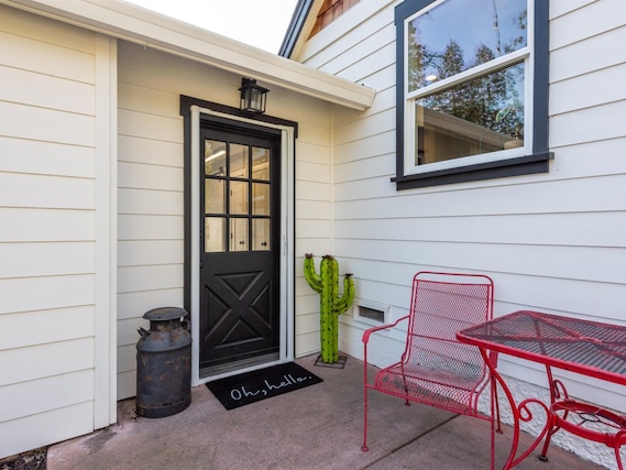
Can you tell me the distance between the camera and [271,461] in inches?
72.9

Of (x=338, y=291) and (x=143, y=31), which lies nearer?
(x=143, y=31)

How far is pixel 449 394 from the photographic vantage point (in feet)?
6.19

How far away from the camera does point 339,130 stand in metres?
3.50

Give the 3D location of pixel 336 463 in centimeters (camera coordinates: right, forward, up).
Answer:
(12, 183, -119)

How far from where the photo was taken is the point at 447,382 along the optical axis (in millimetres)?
1973

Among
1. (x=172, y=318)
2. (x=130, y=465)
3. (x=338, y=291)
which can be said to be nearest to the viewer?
(x=130, y=465)

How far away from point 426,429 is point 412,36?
2.85 meters

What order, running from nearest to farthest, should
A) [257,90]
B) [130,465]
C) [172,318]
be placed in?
[130,465] < [172,318] < [257,90]

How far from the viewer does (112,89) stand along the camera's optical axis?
83.6 inches

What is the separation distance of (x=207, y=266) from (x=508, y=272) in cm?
221

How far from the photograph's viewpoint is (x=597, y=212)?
184 centimetres

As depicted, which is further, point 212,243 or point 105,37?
point 212,243

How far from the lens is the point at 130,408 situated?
2365 mm

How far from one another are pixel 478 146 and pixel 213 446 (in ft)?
8.17

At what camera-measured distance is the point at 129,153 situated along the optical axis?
247 cm

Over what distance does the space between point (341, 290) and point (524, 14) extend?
248 centimetres

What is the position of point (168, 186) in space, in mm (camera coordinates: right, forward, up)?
(-1083, 2641, 364)

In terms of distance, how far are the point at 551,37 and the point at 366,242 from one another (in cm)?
189

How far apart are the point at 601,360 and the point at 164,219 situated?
2.60 metres

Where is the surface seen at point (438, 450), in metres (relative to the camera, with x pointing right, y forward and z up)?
(0.69, 1.95, -1.19)

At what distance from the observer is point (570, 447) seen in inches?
76.3

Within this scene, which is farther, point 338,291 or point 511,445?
point 338,291
